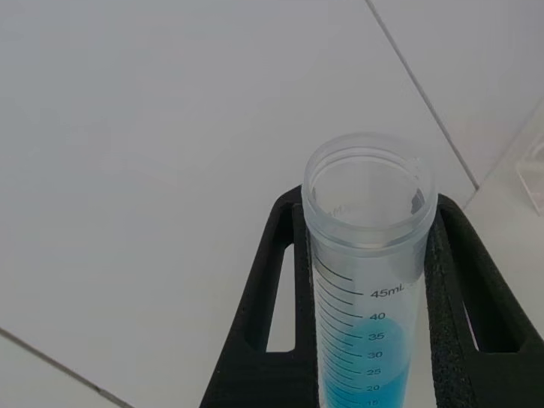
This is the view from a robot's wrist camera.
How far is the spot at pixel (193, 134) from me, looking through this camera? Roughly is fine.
16 in

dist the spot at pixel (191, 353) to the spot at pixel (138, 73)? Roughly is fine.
9 in

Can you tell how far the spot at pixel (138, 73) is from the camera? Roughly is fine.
15 in

